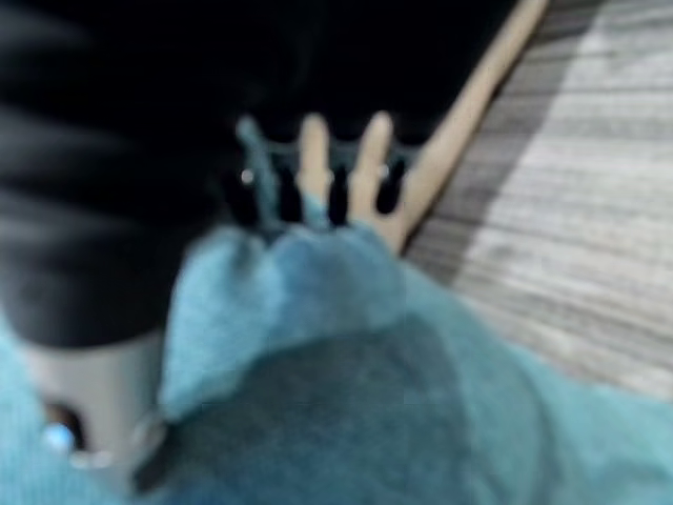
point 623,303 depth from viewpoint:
27 centimeters
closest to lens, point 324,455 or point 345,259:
point 324,455
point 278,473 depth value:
8 centimeters
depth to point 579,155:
35 centimeters
